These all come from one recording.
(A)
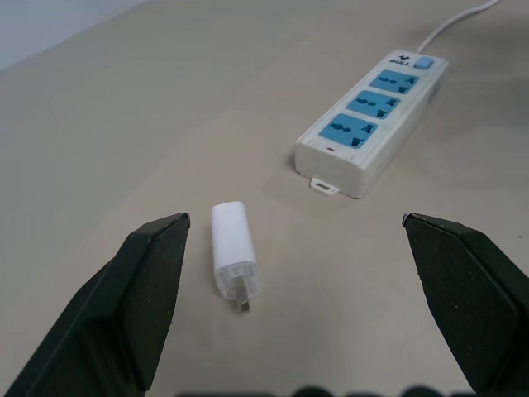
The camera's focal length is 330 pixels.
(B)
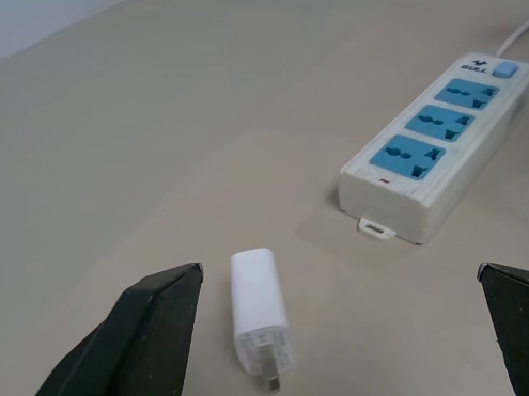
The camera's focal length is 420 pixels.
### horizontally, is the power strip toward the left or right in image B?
Right.

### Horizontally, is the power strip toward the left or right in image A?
Right.

